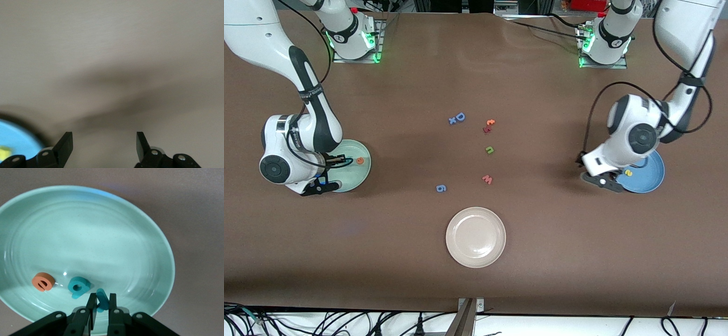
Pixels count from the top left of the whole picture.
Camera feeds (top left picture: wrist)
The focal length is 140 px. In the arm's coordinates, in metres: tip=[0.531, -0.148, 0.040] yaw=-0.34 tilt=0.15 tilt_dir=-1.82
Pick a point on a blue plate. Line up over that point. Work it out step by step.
Blue plate: at (15, 138)
Going straight down, the gripper lands at: (105, 118)
Offset right in the image ≈ -0.138 m
Offset up in the image ≈ -0.026 m
Image right, in the arm's axes = (cos(yaw), sin(yaw)) = (cos(-0.34), sin(-0.34)) = (0.943, -0.333)
Image up, in the arm's axes = (-sin(yaw), cos(yaw)) = (0.333, 0.943)
Move = offset right × image right + offset up × image up = -0.138 × (0.943, -0.333) + (-0.026) × (0.333, 0.943) = (-0.139, 0.021) m
Goal = tip + move = (0.531, -0.148) + (-0.139, 0.021) = (0.392, -0.127) m
Distance to move = √((-0.139)² + 0.021²) = 0.141 m
Lined up before the move (within 0.02 m)? 0.141 ≥ 0.02, so no
